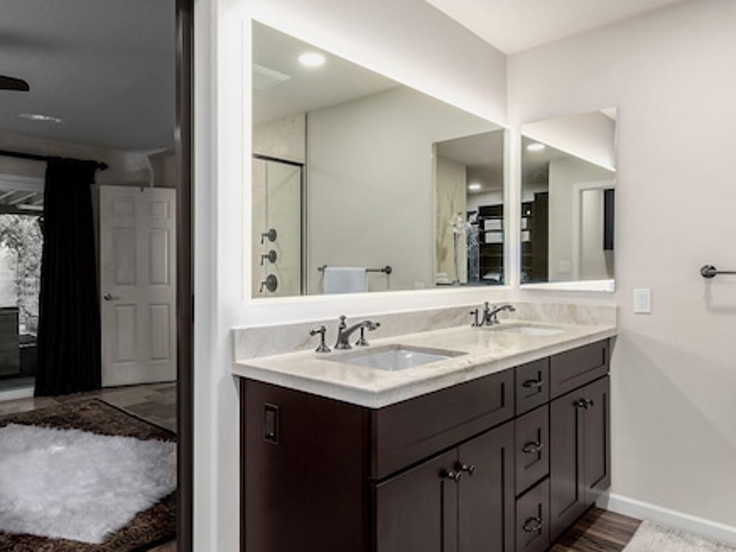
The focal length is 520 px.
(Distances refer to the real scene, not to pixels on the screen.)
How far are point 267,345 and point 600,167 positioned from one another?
2.02m

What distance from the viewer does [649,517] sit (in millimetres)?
2613

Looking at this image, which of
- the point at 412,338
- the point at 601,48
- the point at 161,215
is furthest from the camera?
the point at 161,215

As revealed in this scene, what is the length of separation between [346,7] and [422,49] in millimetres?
542

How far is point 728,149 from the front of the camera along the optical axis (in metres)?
2.41

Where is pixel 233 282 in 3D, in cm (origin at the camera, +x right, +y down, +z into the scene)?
(-43, 2, 164)

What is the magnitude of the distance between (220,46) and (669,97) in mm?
2127

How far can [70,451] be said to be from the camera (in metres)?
3.16

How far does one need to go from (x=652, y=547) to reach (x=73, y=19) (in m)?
3.68

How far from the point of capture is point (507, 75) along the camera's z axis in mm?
3082

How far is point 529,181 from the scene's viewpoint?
9.91 ft

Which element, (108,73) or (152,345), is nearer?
(108,73)

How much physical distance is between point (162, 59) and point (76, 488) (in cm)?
249

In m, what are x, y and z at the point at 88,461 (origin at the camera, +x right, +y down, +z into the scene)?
(-1.66, 1.10, 3.00)

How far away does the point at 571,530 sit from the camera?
2481 mm

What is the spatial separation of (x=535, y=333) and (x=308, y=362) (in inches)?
56.0

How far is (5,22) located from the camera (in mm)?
2505

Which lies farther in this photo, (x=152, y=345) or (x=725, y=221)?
(x=152, y=345)

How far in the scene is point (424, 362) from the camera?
2.04 meters

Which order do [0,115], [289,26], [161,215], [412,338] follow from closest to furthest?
[289,26]
[412,338]
[0,115]
[161,215]

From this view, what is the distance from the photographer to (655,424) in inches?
103

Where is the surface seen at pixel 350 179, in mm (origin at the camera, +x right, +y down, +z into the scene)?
(-83, -421, 2243)

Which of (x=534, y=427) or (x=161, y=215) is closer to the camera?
(x=534, y=427)
